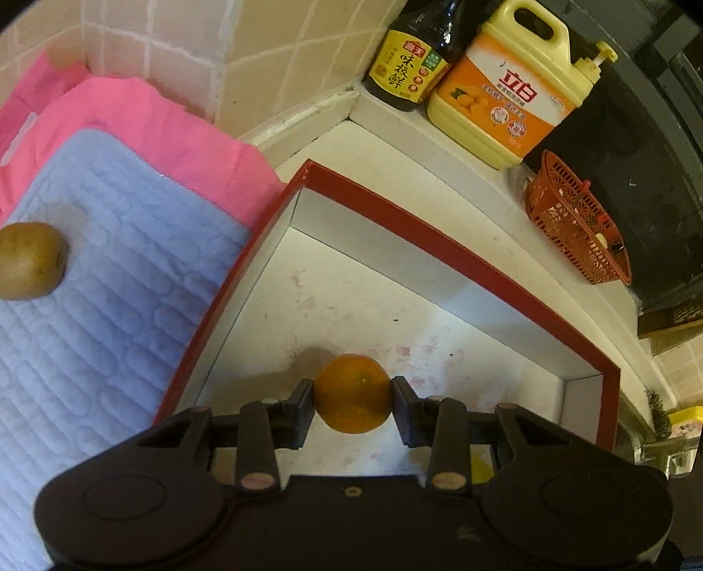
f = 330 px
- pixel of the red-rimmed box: (462, 259)
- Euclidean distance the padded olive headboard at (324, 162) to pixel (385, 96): no padded olive headboard in this image
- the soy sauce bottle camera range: 29.3 centimeters
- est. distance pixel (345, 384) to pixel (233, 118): 19.8 centimeters
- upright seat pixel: upright seat not visible
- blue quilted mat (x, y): (110, 286)
